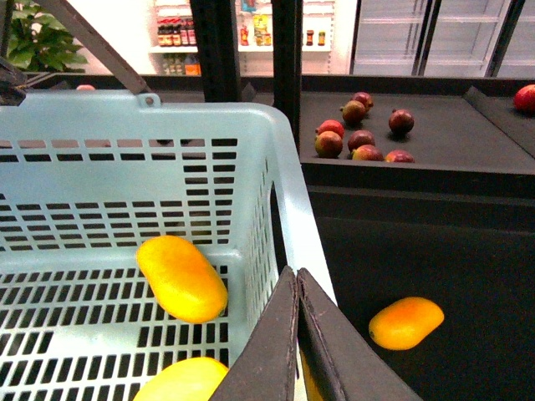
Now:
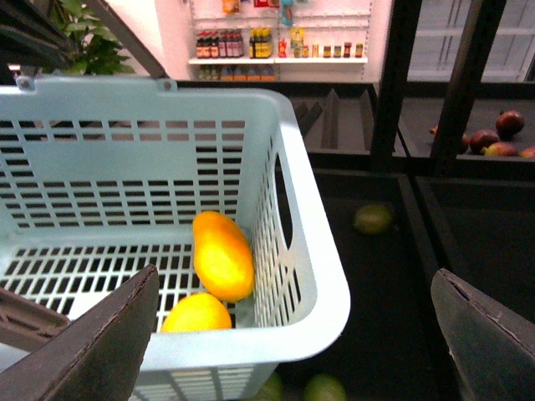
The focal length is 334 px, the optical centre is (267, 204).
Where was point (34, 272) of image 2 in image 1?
[10, 302]
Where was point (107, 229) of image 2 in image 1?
[90, 251]
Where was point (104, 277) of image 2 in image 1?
[86, 307]
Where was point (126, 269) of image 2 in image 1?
[110, 297]
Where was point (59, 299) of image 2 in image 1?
[37, 334]
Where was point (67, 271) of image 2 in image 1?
[46, 300]
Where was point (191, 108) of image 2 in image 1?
[178, 125]
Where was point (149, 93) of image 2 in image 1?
[130, 109]
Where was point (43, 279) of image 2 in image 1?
[20, 310]
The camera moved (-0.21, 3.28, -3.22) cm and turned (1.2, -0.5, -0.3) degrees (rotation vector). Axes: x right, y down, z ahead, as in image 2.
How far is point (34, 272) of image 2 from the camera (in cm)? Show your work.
Same point in image 1: (10, 302)
Lens distortion: small
With the camera's turn undone = (10, 302) rotated by (-1.2, 0.5, 0.3) degrees = (12, 308)
Parallax in y = 308 - 272 = 36 px
Pixels from centre = 308 - 204 = 104 px
Depth = (focal length * move down - pixels from centre * move ahead) / parallax = (334 * 3.28 - 104 * (-3.22)) / 36 = (1095.52 - (-334.88)) / 36 = 1430.4 / 36 = 39.7 cm
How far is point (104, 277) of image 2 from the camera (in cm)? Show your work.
Same point in image 1: (86, 307)
Lens distortion: small
With the camera's turn undone = (86, 307) rotated by (-1.2, 0.5, 0.3) degrees = (88, 313)
Parallax in y = 313 - 277 = 36 px
Pixels from centre = 313 - 204 = 109 px
Depth = (focal length * move down - pixels from centre * move ahead) / parallax = (334 * 3.28 - 109 * (-3.22)) / 36 = (1095.52 - (-350.98)) / 36 = 1446.5 / 36 = 40.2 cm
